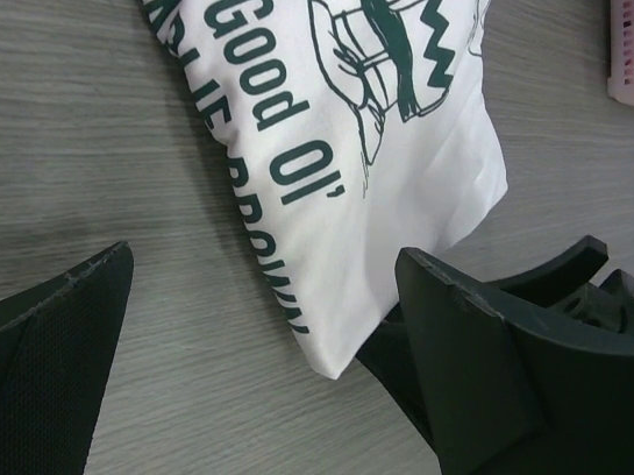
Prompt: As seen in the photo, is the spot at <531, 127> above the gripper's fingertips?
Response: Yes.

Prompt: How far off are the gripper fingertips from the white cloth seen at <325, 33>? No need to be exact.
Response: ~11 centimeters.

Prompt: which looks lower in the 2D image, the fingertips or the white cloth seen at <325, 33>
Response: The fingertips.

